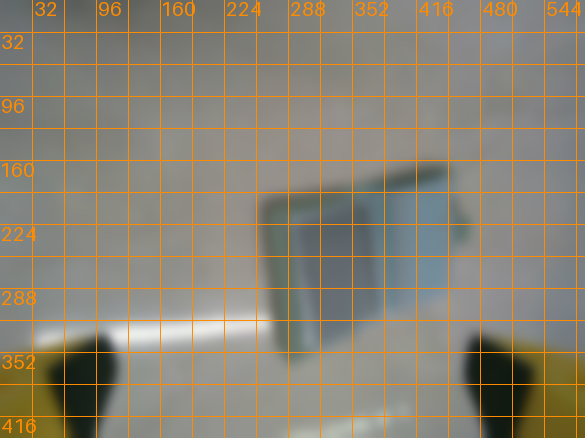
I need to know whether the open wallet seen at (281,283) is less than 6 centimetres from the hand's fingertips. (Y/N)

N

